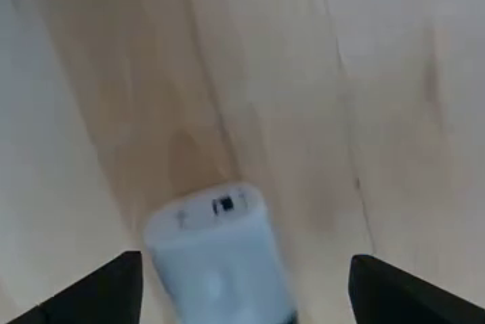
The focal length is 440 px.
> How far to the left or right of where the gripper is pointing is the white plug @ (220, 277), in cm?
Left by 0.7 cm
